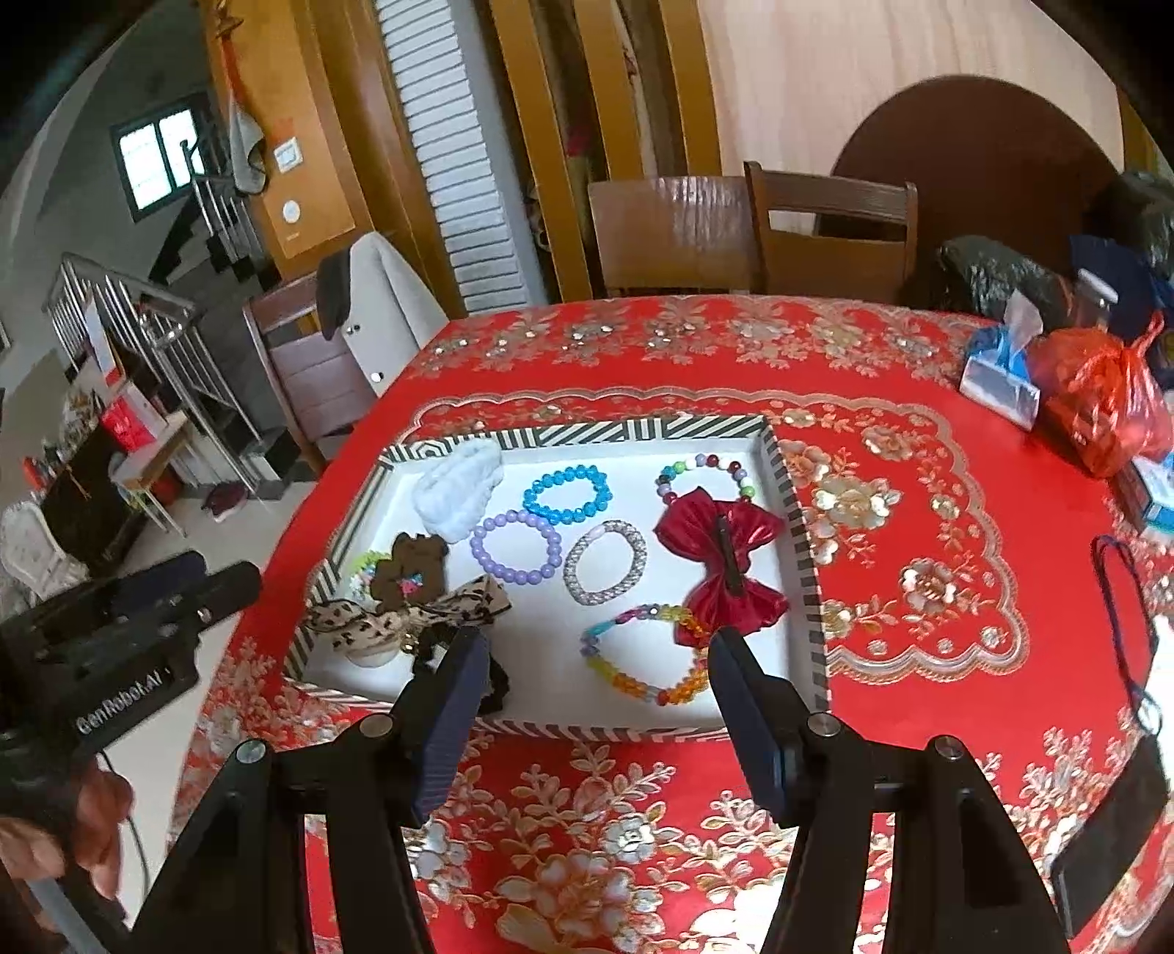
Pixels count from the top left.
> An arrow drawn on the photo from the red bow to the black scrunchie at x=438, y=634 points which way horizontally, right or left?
left
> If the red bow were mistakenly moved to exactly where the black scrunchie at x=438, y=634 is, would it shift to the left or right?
left
